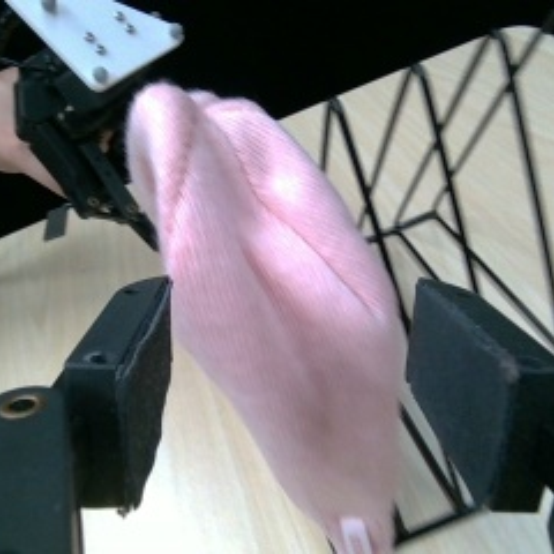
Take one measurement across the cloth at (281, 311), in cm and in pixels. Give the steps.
Physical size ≈ 6.4 cm
Endpoints: (199, 362), (372, 255)
Size in the image = √((372 - 199)² + (362 - 255)²) = 203 px
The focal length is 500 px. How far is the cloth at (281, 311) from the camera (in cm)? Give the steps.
Depth = focal length · physical size / size in the image = 500 · 6.4 / 203 = 15.8 cm
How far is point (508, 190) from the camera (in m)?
0.366
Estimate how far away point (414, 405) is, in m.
0.282
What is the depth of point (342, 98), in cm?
50.3
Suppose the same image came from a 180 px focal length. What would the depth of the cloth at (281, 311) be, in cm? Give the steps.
Depth = focal length · physical size / size in the image = 180 · 6.4 / 203 = 5.7 cm
